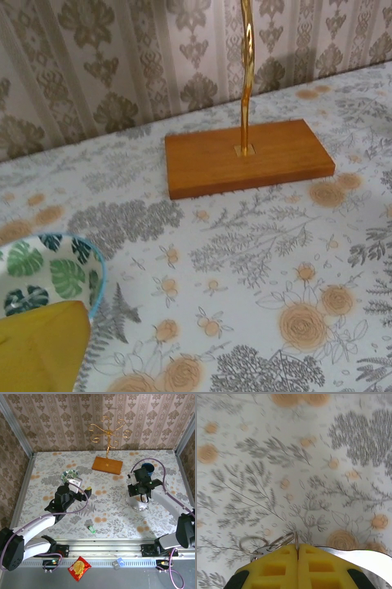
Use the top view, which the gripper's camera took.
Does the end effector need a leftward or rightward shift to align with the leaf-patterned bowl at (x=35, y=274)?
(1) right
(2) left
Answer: (2) left
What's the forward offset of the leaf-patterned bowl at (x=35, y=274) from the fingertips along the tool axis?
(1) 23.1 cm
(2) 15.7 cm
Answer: (2) 15.7 cm
